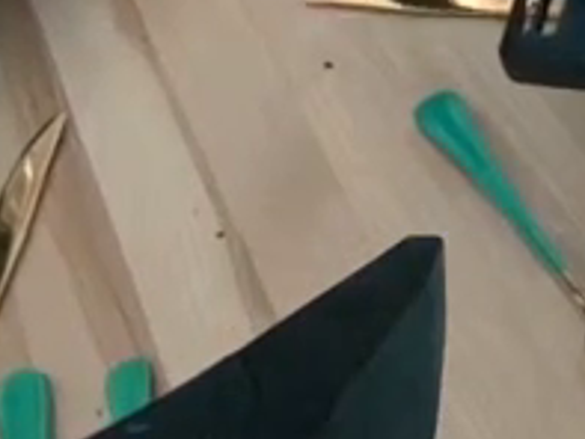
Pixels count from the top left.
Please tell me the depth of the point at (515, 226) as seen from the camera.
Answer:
15.0 inches
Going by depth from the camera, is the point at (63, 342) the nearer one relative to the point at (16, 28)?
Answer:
Yes
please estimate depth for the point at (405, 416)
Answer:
3.5 inches
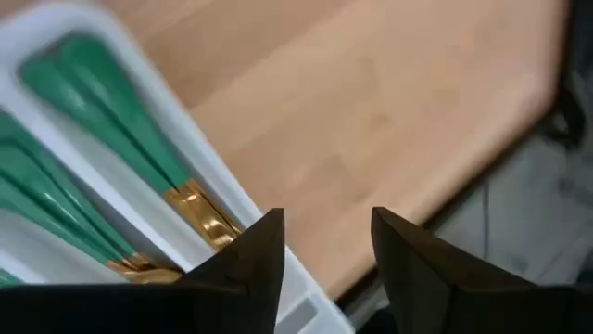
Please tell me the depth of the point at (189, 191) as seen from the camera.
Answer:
7.9 inches
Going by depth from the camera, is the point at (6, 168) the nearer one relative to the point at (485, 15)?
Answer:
Yes
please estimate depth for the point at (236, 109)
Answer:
8.5 inches
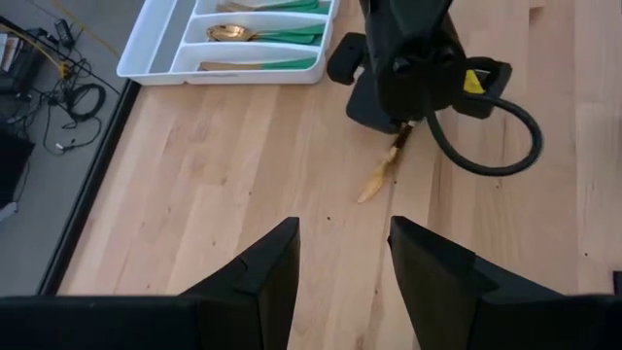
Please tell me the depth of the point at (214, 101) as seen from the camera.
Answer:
20.6 inches
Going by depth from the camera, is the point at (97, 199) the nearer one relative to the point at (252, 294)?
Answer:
No
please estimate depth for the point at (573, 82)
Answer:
14.0 inches
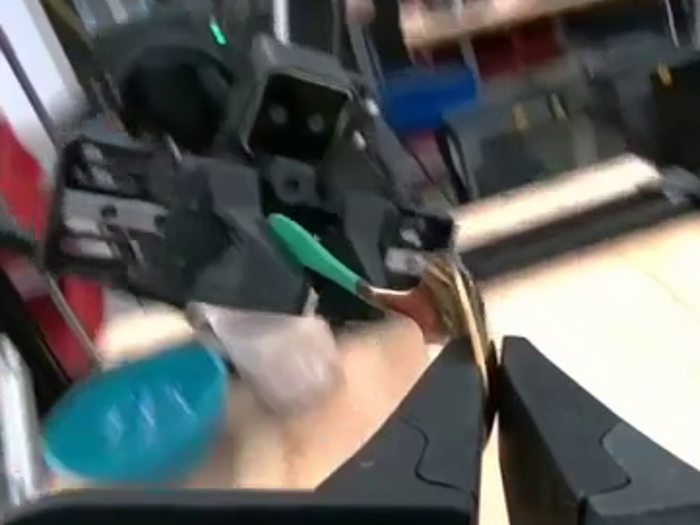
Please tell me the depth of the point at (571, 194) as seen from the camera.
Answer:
30.8 inches
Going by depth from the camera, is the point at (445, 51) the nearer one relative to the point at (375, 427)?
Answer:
No
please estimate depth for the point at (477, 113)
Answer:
88.0 inches
